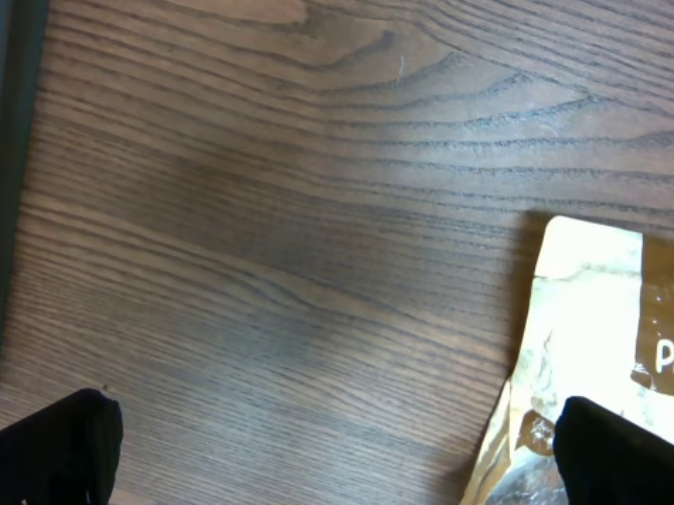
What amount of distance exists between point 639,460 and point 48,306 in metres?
0.27

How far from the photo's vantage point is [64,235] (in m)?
0.24

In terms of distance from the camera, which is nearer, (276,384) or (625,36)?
(625,36)

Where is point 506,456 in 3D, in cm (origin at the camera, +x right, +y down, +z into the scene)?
(8.6, 10.4, 23.3)

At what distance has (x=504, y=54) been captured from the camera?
20.5cm

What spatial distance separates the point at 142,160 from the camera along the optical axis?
0.739 feet

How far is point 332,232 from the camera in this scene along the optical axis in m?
0.23

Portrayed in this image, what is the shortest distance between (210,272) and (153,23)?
0.12 meters

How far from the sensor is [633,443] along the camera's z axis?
0.07 metres

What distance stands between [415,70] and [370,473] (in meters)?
0.21

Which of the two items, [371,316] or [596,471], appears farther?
[371,316]

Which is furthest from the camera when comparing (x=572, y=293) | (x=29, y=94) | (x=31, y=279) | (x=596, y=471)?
(x=31, y=279)

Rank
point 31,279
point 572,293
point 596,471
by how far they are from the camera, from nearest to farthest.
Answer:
point 596,471 < point 572,293 < point 31,279

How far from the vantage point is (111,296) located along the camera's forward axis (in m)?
0.24

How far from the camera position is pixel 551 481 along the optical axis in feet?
0.77

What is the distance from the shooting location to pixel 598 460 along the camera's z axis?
8.2cm

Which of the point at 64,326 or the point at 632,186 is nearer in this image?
the point at 632,186

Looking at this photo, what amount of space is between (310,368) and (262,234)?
0.251 ft

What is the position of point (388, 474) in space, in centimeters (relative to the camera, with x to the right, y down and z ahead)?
(2.9, 12.5, 25.8)

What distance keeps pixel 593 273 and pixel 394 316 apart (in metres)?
0.09

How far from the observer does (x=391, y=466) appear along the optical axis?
0.26 metres

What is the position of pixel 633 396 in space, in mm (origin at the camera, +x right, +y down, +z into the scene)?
(126, 61, 194)

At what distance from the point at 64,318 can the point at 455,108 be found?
0.755 feet
